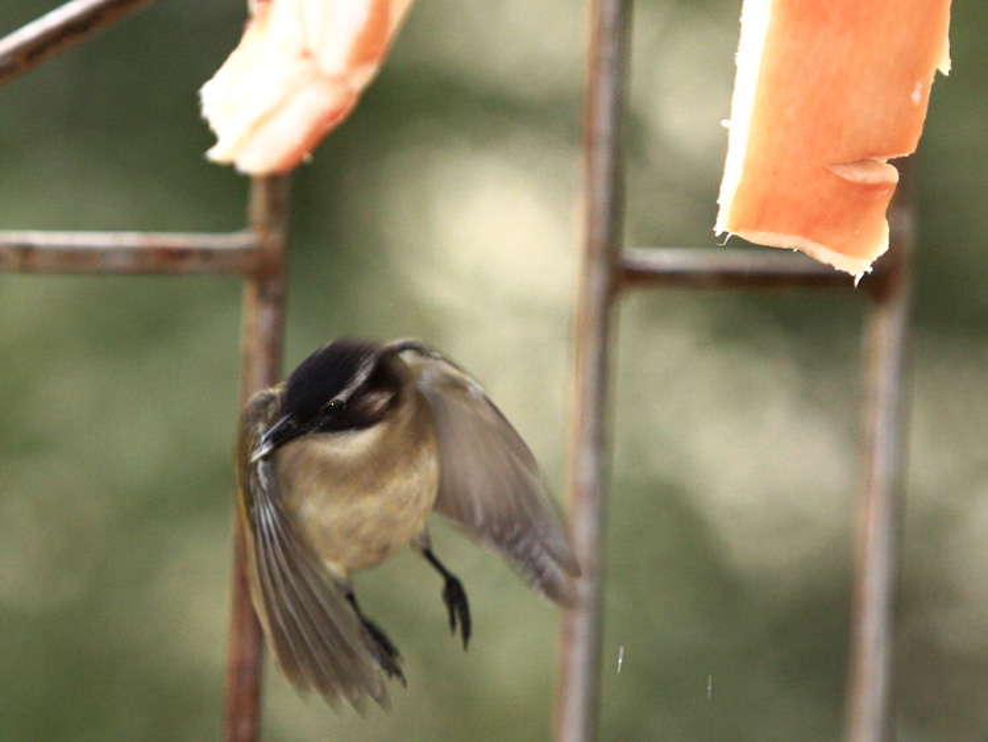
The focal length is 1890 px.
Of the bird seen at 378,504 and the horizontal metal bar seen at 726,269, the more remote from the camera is the horizontal metal bar.
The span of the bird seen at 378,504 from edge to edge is 0.088 meters.
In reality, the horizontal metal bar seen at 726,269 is 0.014 meters wide.
